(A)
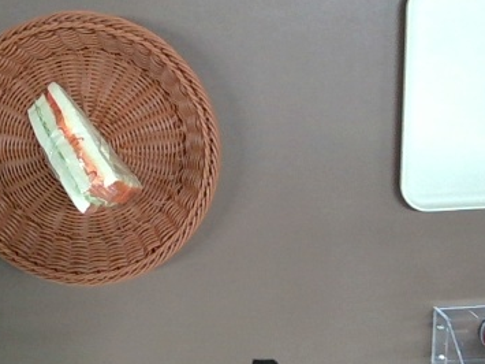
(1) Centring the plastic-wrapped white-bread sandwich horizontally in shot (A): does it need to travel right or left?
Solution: Right
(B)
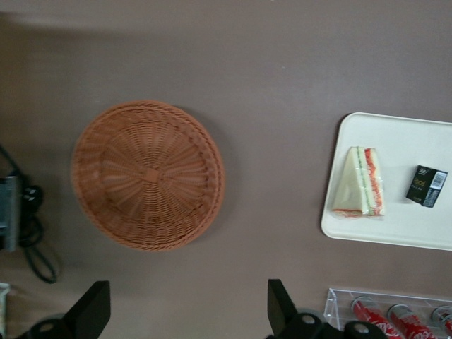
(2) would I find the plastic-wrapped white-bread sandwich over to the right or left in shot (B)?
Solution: Right
